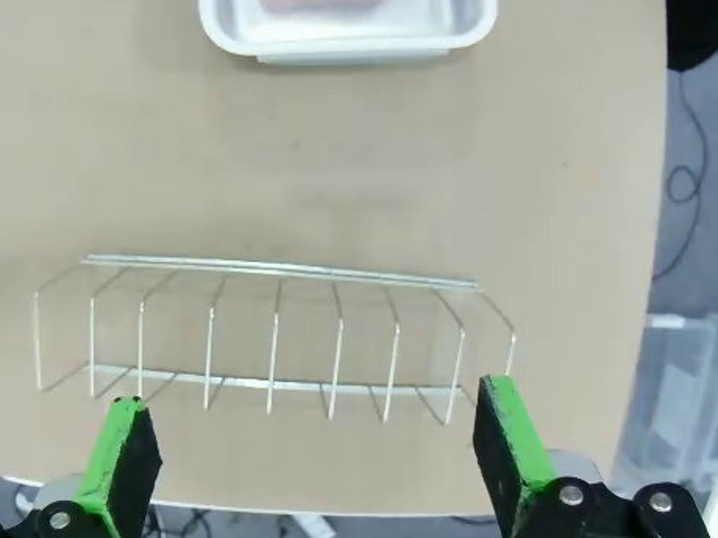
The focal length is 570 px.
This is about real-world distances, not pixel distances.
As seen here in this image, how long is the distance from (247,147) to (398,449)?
10.40 inches

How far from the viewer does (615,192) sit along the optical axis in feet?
1.402

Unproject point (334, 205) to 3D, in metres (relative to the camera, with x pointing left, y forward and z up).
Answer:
(0.018, 0.414, 0.047)

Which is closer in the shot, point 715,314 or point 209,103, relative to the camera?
point 209,103

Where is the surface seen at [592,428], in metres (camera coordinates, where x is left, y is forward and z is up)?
(-0.203, 0.451, -0.137)

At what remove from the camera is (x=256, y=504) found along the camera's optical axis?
1.443 ft

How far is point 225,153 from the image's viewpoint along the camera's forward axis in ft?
1.327

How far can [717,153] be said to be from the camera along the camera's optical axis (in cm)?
136.5

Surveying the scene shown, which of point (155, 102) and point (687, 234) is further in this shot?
point (687, 234)

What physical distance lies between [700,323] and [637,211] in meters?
1.177

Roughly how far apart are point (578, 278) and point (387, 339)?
161 millimetres

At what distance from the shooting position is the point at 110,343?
0.414 m

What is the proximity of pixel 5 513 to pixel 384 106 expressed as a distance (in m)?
1.809

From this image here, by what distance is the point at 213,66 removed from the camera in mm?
398

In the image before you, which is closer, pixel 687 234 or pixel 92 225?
pixel 92 225

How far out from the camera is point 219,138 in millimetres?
403

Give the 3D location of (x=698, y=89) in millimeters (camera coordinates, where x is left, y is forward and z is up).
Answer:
(-955, 1340, 502)

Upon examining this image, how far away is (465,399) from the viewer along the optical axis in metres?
0.441

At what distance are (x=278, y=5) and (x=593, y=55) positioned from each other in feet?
0.831

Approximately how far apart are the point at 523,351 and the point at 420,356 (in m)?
0.084

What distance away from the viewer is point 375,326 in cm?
42.8
